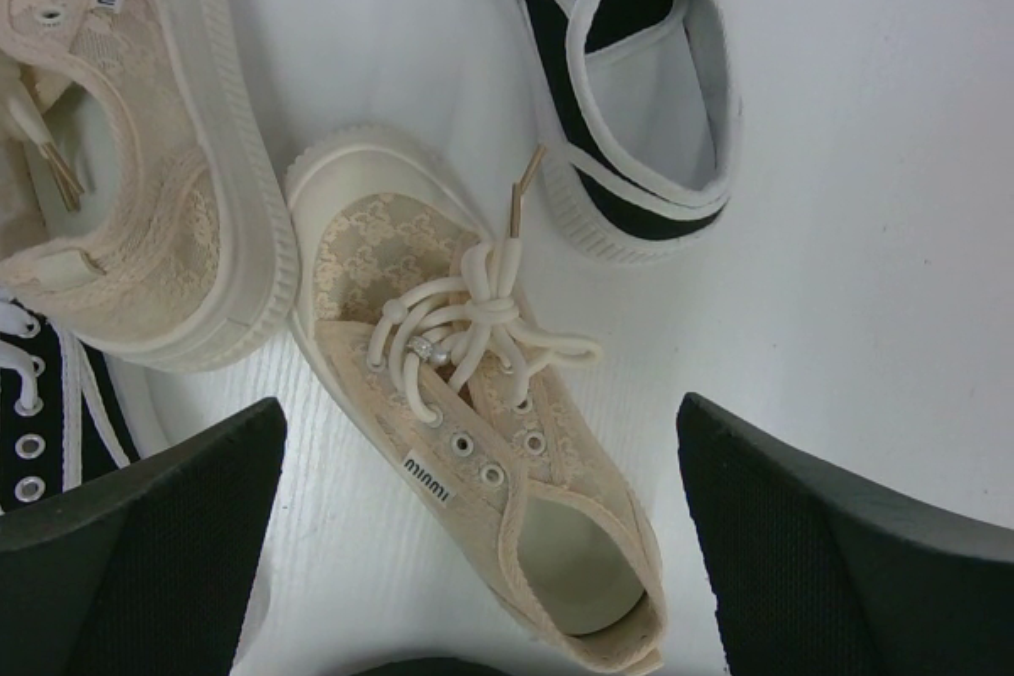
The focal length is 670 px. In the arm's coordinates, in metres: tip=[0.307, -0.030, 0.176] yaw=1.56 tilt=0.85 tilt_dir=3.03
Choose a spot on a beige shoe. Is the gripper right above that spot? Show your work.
Beige shoe: pixel (445, 376)
Where the gripper would land: (447, 368)
Error right in the image ≈ -0.001 m
Error up in the image ≈ -0.004 m
Image right, in the arm's axes = (cos(yaw), sin(yaw)) = (cos(1.56), sin(1.56)) = (0.011, 1.000)
Image up, in the arm's axes = (-sin(yaw), cos(yaw)) = (-1.000, 0.011)
Move = error right × image right + error up × image up = -0.001 × (0.011, 1.000) + (-0.004) × (-1.000, 0.011) = (0.004, -0.001) m
Goal = tip + move = (0.307, -0.030) + (0.004, -0.001) = (0.311, -0.031) m
Length of the move = √(0.004² + (-0.001)²) = 0.004 m
Lined up (within 0.02 m)? 0.004 < 0.02, so yes
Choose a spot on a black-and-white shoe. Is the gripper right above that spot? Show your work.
Black-and-white shoe: pixel (636, 100)
Where the gripper would land: (447, 368)
Error right in the image ≈ 0.086 m
Error up in the image ≈ 0.114 m
Image right, in the arm's axes = (cos(yaw), sin(yaw)) = (cos(1.56), sin(1.56)) = (0.011, 1.000)
Image up, in the arm's axes = (-sin(yaw), cos(yaw)) = (-1.000, 0.011)
Move = error right × image right + error up × image up = 0.086 × (0.011, 1.000) + 0.114 × (-1.000, 0.011) = (-0.113, 0.087) m
Goal = tip + move = (0.307, -0.030) + (-0.113, 0.087) = (0.194, 0.057) m
Length of the move = √((-0.113)² + 0.087²) = 0.143 m
Lined up (within 0.02 m)? 0.143 ≥ 0.02, so no
